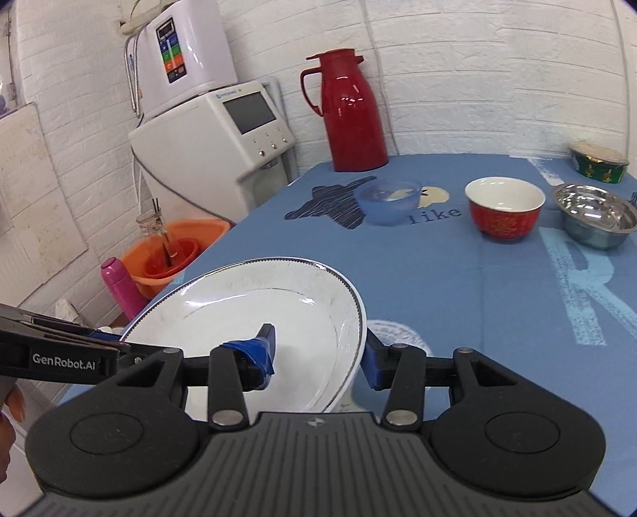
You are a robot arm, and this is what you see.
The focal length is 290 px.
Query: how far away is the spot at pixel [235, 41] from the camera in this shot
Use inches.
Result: 27
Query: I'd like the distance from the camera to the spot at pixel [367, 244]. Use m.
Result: 0.38
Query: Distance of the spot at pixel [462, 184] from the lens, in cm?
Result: 48
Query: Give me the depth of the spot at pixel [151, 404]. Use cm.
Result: 5
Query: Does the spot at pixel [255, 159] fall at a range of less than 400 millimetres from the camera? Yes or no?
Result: no
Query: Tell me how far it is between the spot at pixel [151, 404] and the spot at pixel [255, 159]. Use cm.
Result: 67
